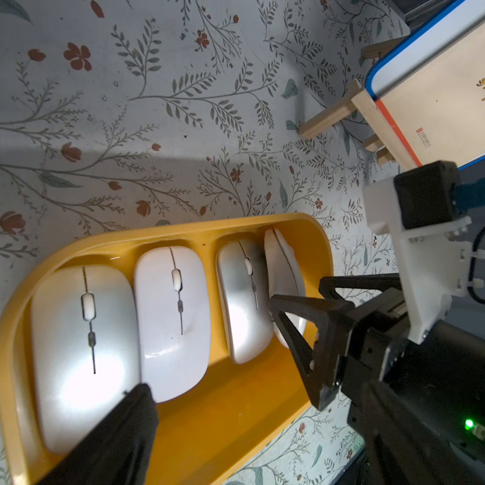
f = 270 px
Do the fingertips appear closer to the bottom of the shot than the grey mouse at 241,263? yes
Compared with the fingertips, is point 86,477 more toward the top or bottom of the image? bottom
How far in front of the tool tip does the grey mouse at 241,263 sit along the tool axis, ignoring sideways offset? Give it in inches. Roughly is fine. 6
